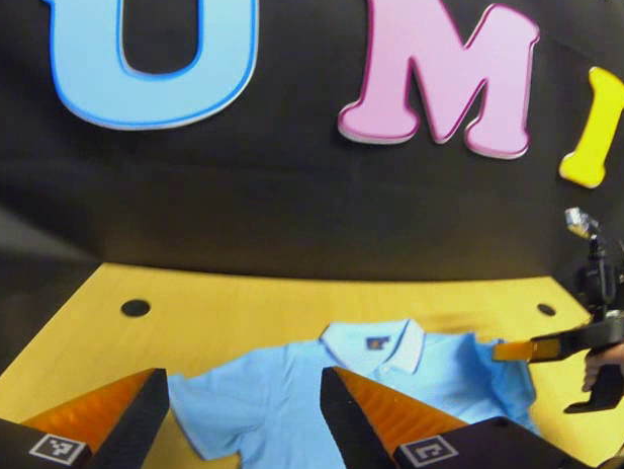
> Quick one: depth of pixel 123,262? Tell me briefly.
The z-distance from the camera to pixel 123,262 is 57.1 cm.
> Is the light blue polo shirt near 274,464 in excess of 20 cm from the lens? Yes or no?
Yes.
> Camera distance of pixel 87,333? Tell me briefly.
Pixel 87,333 lies at roughly 41.2 cm from the camera.
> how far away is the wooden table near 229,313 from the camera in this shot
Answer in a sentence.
The scene depth at the wooden table near 229,313 is 52.4 cm.
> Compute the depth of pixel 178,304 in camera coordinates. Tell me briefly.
Measured from the camera, pixel 178,304 is 52.5 cm away.
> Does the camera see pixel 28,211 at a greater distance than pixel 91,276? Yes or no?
No.
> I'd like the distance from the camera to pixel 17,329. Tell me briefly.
The depth of pixel 17,329 is 36.6 cm.
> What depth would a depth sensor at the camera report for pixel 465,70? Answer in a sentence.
Relative to the camera, pixel 465,70 sits at a depth of 37.7 cm.
